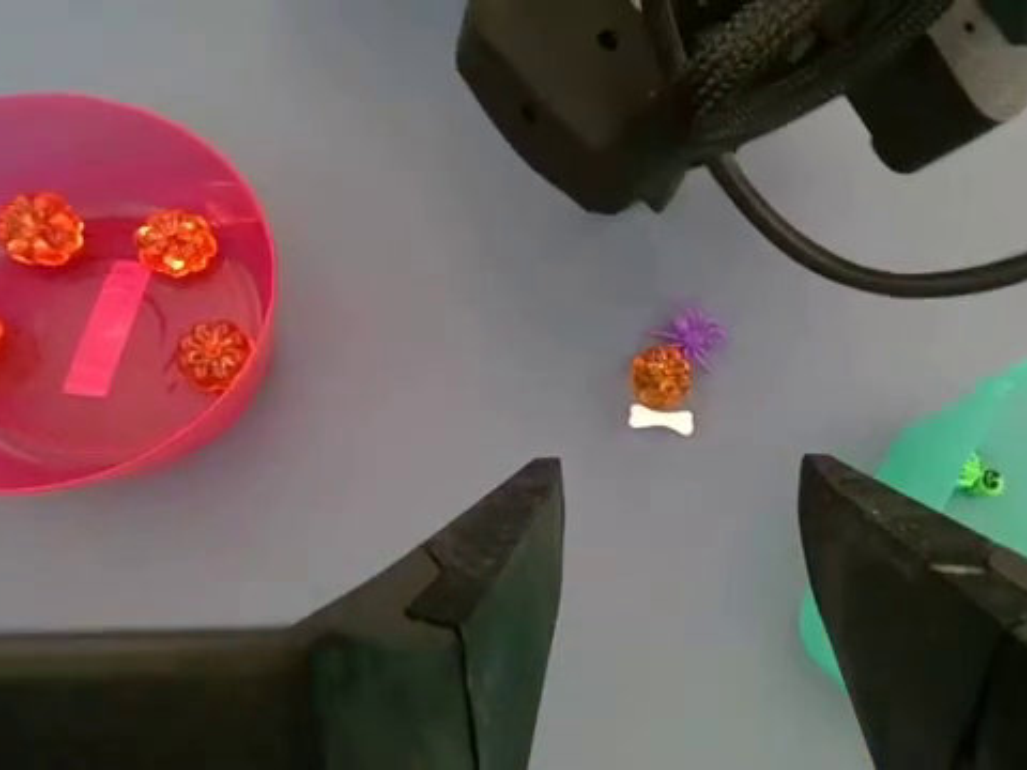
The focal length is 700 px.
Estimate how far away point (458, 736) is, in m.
0.063
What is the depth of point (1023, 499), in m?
0.293
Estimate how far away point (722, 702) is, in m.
0.245
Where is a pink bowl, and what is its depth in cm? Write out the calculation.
Location: (28, 437)
Edge pixels: (103, 101), (103, 478)
Apparent size = 478 - 101 = 377 px
Physical size ~ 11.9 cm
Depth = focal length * physical size / apparent size = 700 * 11.9 / 377 = 22.1 cm
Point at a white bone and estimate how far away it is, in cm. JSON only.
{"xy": [675, 420], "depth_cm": 26.7}
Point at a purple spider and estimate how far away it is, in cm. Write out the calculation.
Location: (694, 332)
Edge pixels: (672, 320), (717, 349)
Apparent size = sqrt((717 - 672)**2 + (349 - 320)**2) = 54 px
Physical size ~ 2.2 cm
Depth = focal length * physical size / apparent size = 700 * 2.2 / 54 = 28.5 cm
